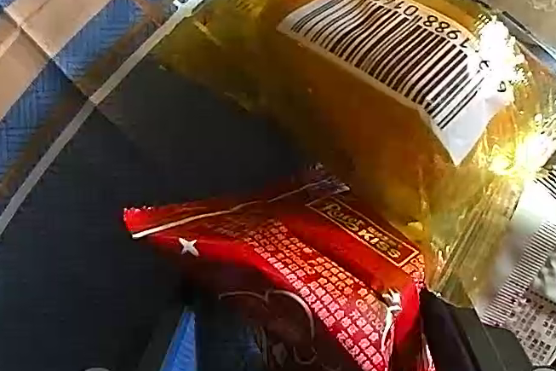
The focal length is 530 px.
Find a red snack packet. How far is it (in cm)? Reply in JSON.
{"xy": [323, 280], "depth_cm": 10.2}
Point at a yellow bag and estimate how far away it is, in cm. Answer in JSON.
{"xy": [390, 76], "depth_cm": 10.6}
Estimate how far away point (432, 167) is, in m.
0.102
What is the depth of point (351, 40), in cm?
11.2
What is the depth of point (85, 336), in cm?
13.3
